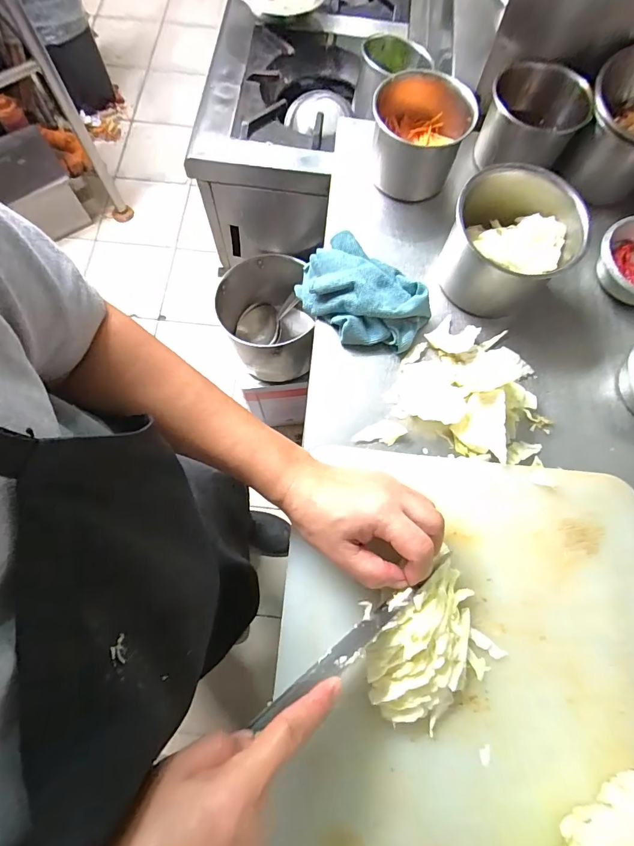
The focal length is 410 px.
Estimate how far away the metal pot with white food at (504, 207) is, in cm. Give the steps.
Edge pixels: (441, 249), (586, 248)
Actual size ~ 16.2 cm
Size in pixels = sqrt((586 - 441)**2 + (249 - 248)**2) = 145 px
Distance = focal length * actual size / size in pixels = 410 * 16.2 / 145 = 45.8 cm
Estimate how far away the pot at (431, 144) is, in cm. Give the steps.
Edge pixels: (421, 69), (421, 202)
Actual size ~ 16.9 cm
Size in pixels = 202 - 69 = 133 px
Distance = focal length * actual size / size in pixels = 410 * 16.9 / 133 = 52.1 cm
